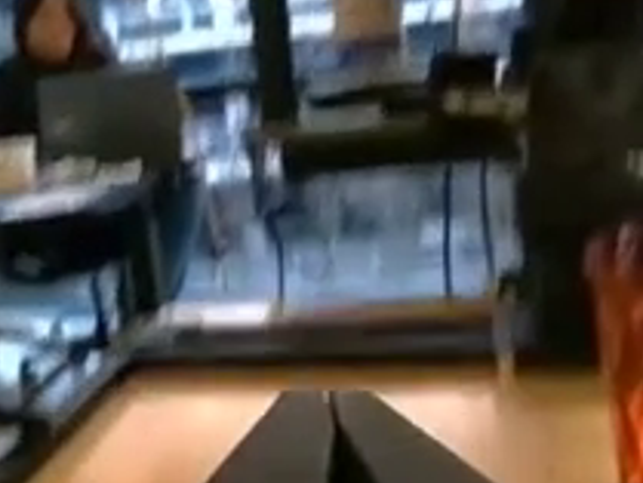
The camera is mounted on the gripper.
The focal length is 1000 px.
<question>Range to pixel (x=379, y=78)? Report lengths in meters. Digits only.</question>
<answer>1.290</answer>
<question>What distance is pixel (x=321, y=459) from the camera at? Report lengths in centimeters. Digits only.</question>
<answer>8.6</answer>
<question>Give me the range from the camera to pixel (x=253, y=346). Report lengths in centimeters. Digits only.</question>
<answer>84.2</answer>
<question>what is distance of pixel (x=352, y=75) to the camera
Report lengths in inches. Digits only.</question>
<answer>52.5</answer>
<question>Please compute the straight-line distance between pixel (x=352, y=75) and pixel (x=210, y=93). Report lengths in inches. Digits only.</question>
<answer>82.9</answer>
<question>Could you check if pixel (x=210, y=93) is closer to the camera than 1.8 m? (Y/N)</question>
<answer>N</answer>
